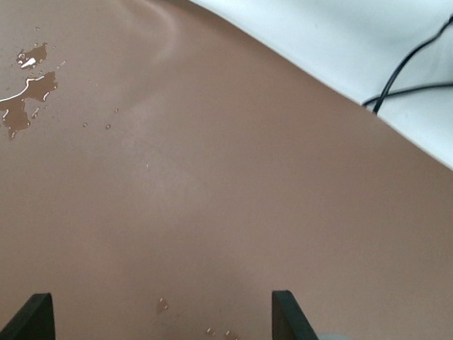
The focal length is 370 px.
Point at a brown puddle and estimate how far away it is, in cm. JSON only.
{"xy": [27, 59], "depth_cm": 75.0}
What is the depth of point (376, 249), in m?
0.385
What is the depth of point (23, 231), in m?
0.534
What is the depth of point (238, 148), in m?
0.496
